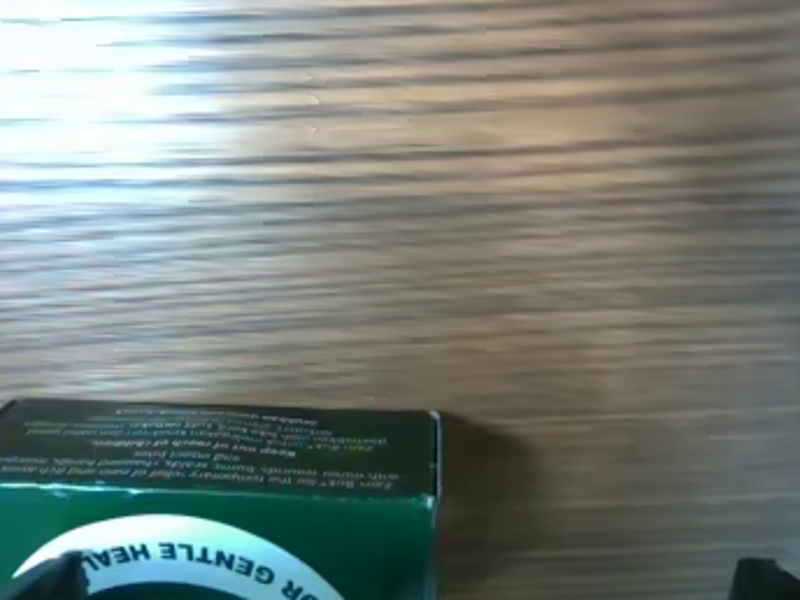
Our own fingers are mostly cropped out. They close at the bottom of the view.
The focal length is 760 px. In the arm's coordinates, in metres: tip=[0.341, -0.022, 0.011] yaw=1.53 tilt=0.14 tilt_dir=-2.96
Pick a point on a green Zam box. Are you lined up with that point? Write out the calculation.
Green Zam box: at (243, 515)
Where the gripper would land: (407, 594)
Error right in the picture: about -0.020 m
Error up in the picture: about 0.011 m
Picture right, in the arm's axes = (cos(yaw), sin(yaw)) = (cos(1.53), sin(1.53)) = (0.041, 0.999)
Picture up, in the arm's axes = (-sin(yaw), cos(yaw)) = (-0.999, 0.041)
Move = error right * picture right + error up * picture up = -0.020 * (0.041, 0.999) + 0.011 * (-0.999, 0.041) = (-0.012, -0.020) m
Goal = tip + move = (0.341, -0.022) + (-0.012, -0.020) = (0.329, -0.042) m
Distance to move = sqrt((-0.012)^2 + (-0.020)^2) = 0.023 m
Lined up (within 0.02 m)? 0.023 >= 0.02, so no
